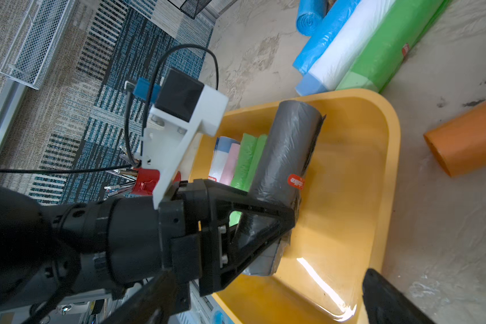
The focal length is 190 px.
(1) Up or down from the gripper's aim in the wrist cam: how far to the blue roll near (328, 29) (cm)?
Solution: To bring the jaws onto the blue roll near (328, 29) vertically in the wrist view, the gripper should travel 13.3 cm up.
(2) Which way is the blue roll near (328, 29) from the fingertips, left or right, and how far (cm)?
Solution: To line the gripper up with the blue roll near (328, 29), it needs to move 8.2 cm right.
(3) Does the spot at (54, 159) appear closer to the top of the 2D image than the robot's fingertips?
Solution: Yes.
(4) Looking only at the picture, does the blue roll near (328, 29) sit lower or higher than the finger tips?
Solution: The blue roll near (328, 29) is higher in the picture.
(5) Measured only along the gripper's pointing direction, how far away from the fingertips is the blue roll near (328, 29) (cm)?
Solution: The forward distance from the fingertips along the tool axis to the blue roll near (328, 29) is 26.3 cm.
